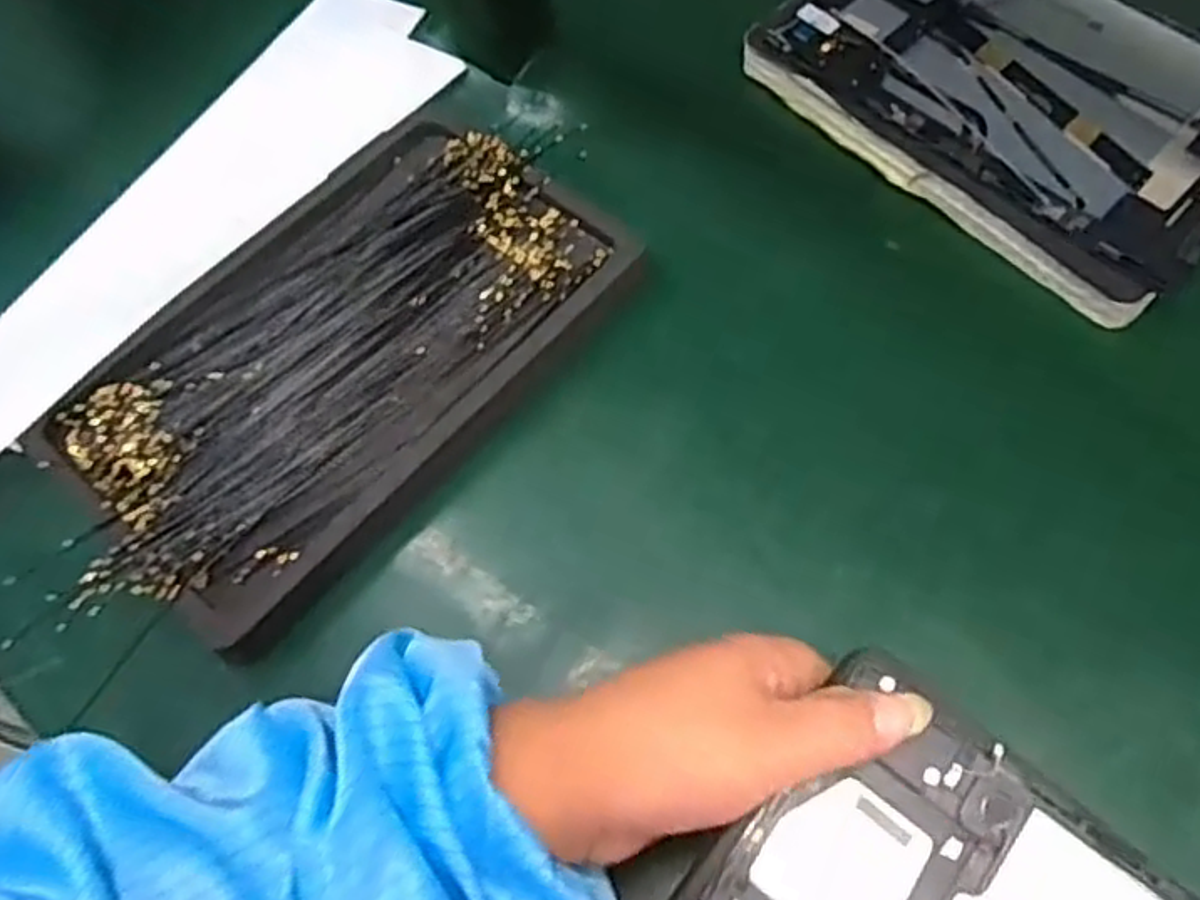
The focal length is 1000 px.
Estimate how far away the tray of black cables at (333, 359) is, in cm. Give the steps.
Endpoints: (75, 602), (549, 178)
Actual size ~ 28.6 cm
Apparent size = sqrt((549 - 75)**2 + (602 - 178)**2) = 636 px
Depth = focal length * actual size / apparent size = 1000 * 28.6 / 636 = 45.0 cm
